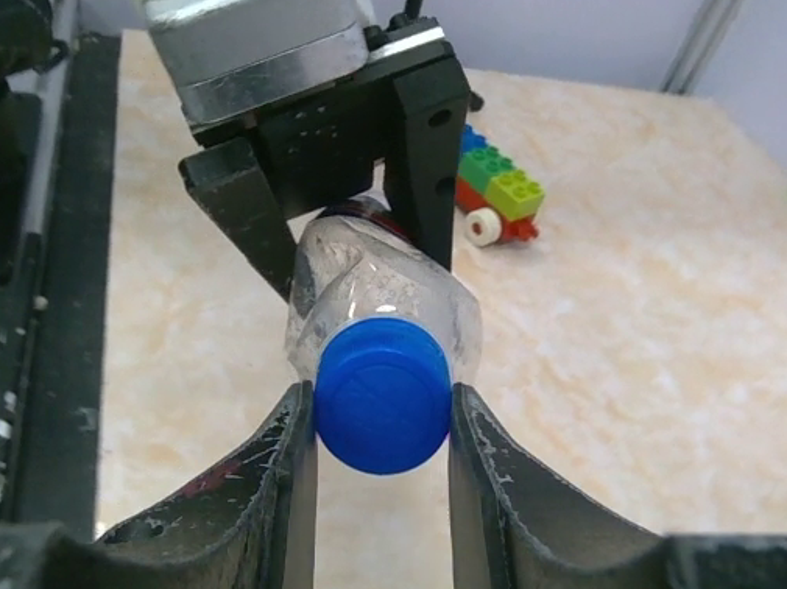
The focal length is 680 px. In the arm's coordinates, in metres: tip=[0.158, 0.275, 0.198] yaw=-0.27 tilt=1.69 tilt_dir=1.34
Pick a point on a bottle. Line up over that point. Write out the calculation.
Bottle: at (418, 357)
Where the gripper would land: (389, 404)
Offset right in the image ≈ 0.002 m
Offset up in the image ≈ 0.000 m
Image right, in the arm's axes = (cos(yaw), sin(yaw)) = (cos(-0.27), sin(-0.27)) = (0.964, -0.267)
Image up, in the arm's axes = (-sin(yaw), cos(yaw)) = (0.267, 0.964)
Move = offset right * image right + offset up * image up = 0.002 * (0.964, -0.267) + 0.000 * (0.267, 0.964) = (0.002, -0.001) m
Target = tip + move = (0.158, 0.275) + (0.002, -0.001) = (0.160, 0.274) m
Length of the move = sqrt(0.002^2 + (-0.001)^2) = 0.002 m
Lined up already (within 0.02 m)? 0.002 < 0.02, so yes
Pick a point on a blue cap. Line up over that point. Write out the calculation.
Blue cap: at (381, 377)
Where the gripper would land: (389, 404)
Offset right in the image ≈ -0.005 m
Offset up in the image ≈ -0.004 m
Image right, in the arm's axes = (cos(yaw), sin(yaw)) = (cos(-0.27), sin(-0.27)) = (0.964, -0.267)
Image up, in the arm's axes = (-sin(yaw), cos(yaw)) = (0.267, 0.964)
Move = offset right * image right + offset up * image up = -0.005 * (0.964, -0.267) + (-0.004) * (0.267, 0.964) = (-0.006, -0.003) m
Target = tip + move = (0.158, 0.275) + (-0.006, -0.003) = (0.152, 0.272) m
Length of the move = sqrt((-0.006)^2 + (-0.003)^2) = 0.007 m
Lined up already (within 0.02 m)? 0.007 < 0.02, so yes
